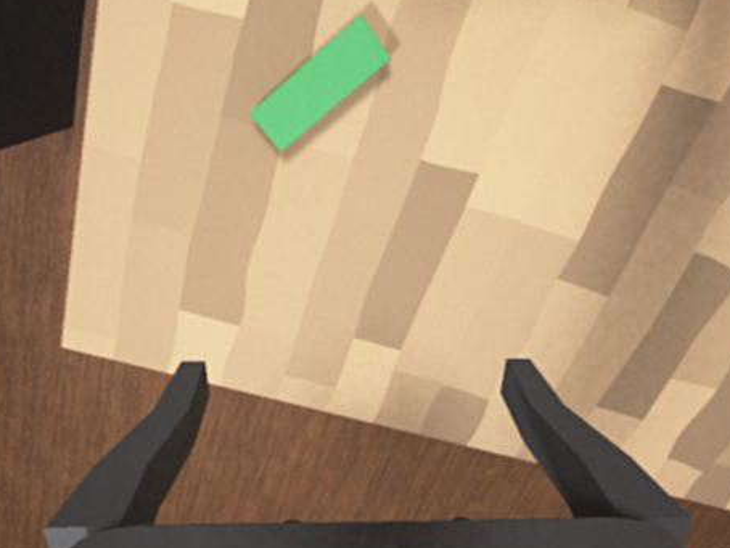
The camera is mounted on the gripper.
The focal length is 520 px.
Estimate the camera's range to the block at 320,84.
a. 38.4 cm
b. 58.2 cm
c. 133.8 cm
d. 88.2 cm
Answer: a
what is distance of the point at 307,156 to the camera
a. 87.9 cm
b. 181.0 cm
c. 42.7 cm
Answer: c
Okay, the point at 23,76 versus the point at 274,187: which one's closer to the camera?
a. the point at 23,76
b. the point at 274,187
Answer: b
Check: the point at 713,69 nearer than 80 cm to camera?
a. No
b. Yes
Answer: b
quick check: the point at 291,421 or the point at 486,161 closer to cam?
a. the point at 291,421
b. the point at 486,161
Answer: b
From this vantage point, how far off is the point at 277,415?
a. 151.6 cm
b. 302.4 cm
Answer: a
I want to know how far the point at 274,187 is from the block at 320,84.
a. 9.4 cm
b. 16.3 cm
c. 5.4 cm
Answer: a
